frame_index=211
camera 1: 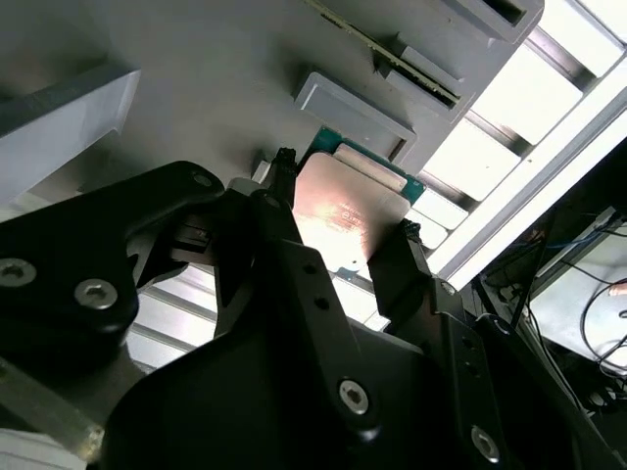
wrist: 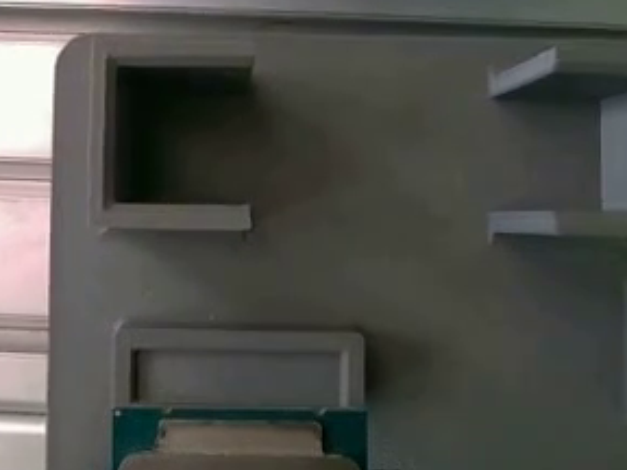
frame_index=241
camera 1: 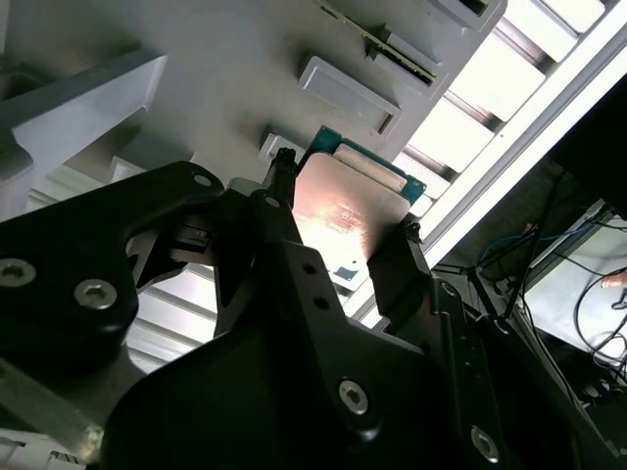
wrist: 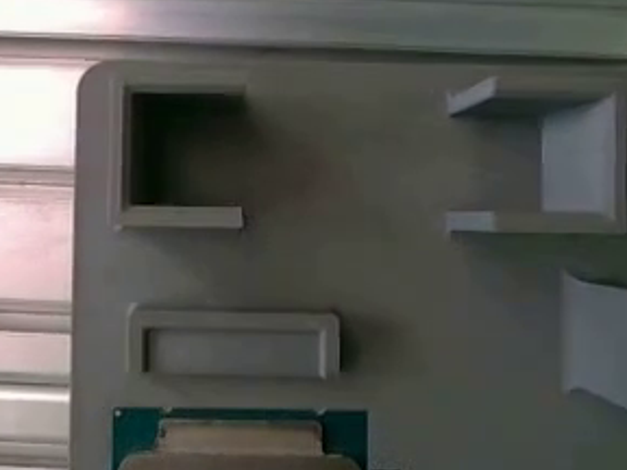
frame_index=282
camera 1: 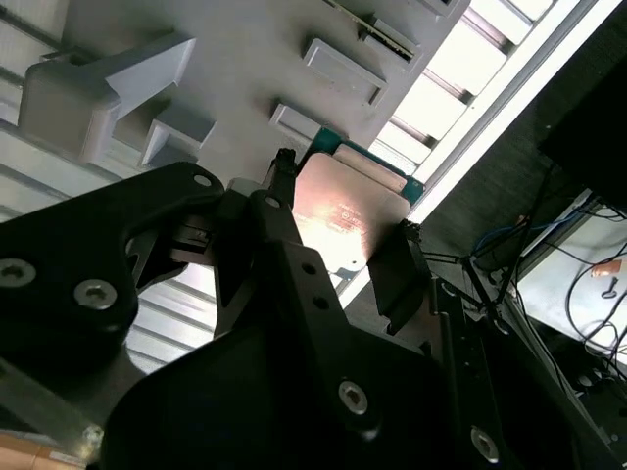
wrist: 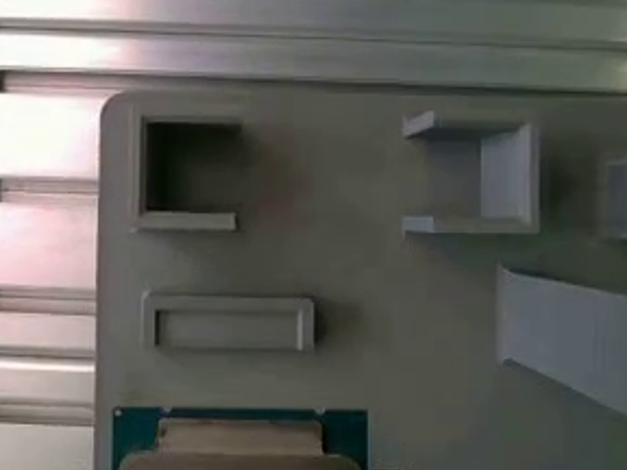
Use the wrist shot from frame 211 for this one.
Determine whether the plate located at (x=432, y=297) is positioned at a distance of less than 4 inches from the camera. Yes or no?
No

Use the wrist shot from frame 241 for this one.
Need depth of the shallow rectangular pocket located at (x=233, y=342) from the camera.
9.5 inches

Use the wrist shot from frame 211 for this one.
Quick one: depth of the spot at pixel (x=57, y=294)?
8.1 inches

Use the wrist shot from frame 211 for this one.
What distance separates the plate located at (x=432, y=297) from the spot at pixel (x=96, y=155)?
3.6 inches

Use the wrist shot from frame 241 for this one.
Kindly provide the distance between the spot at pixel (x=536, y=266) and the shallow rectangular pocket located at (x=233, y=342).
3.6 inches

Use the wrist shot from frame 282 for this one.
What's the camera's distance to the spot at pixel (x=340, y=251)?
12.2 inches

